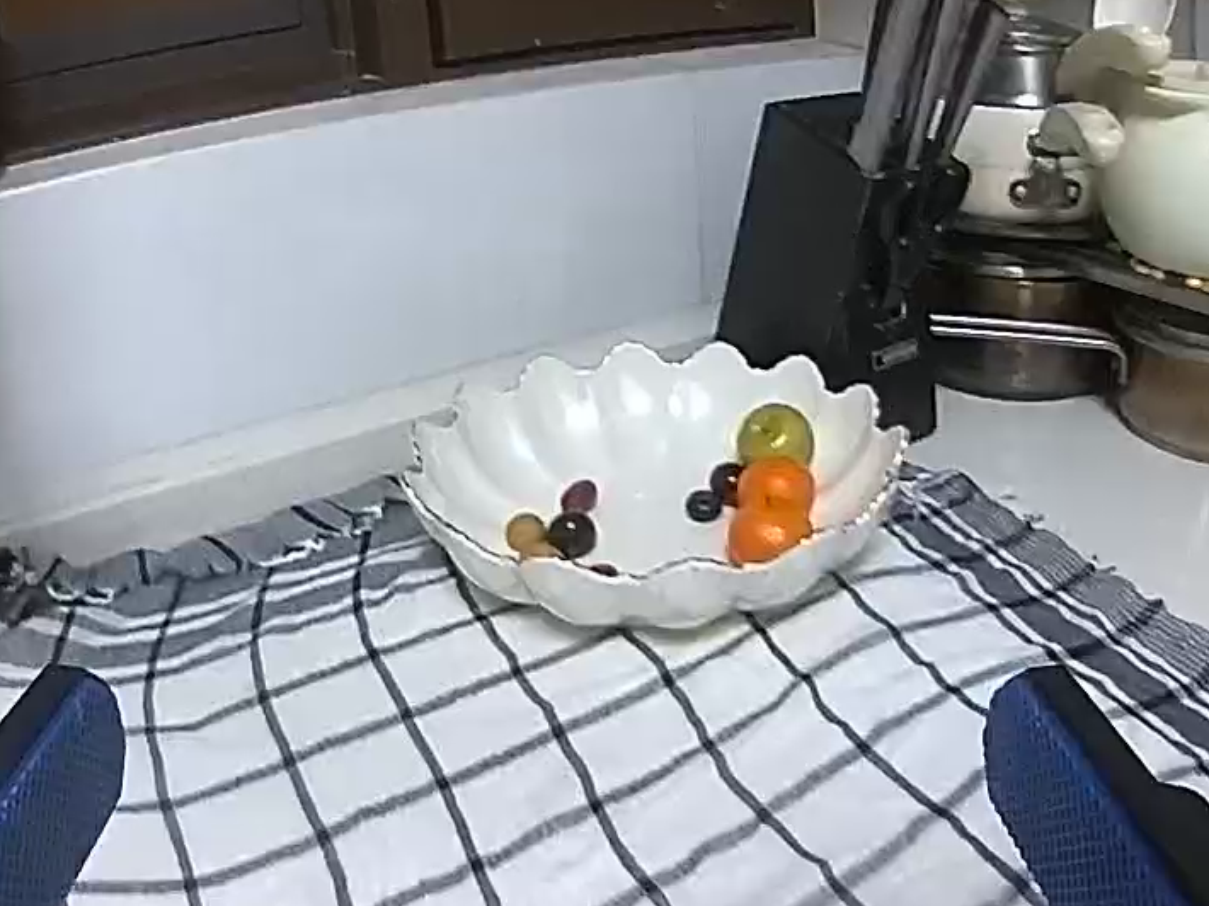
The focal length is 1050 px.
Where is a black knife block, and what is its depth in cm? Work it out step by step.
Location: (806, 281)
Endpoints: (795, 100), (828, 383)
Size in pixels = √((828 - 795)² + (383 - 100)²) = 285 px
True size ≈ 18.5 cm
Depth = focal length × true size / size in pixels = 1050 × 18.5 / 285 = 68.2 cm
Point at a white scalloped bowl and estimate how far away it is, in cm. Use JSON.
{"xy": [646, 426], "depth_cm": 69.8}
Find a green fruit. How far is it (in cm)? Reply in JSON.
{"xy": [779, 426], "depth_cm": 62.2}
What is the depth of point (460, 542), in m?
0.507
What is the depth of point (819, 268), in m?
0.652
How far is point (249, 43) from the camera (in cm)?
73.3
